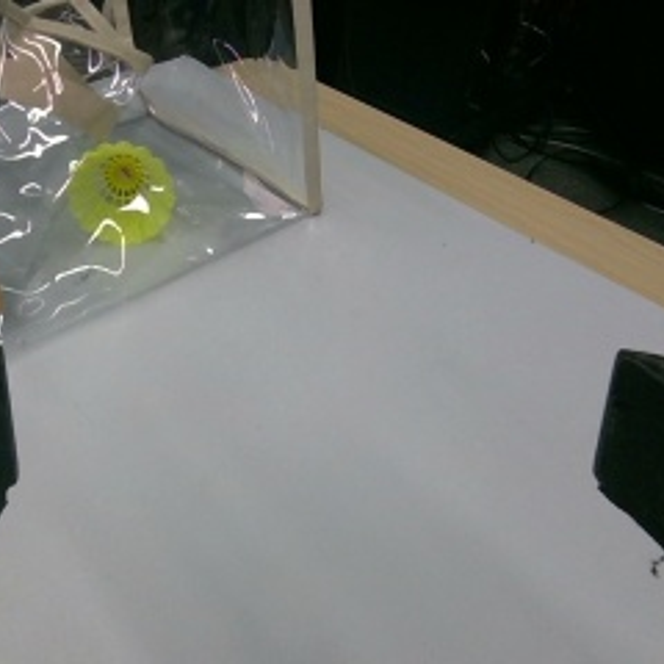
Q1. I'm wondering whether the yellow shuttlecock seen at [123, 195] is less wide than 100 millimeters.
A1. Yes.

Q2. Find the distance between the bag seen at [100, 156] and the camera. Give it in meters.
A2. 0.371 meters.

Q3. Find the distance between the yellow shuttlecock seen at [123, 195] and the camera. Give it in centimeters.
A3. 37.9 centimeters.

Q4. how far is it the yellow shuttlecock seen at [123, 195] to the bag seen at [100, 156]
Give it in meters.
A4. 0.027 meters.

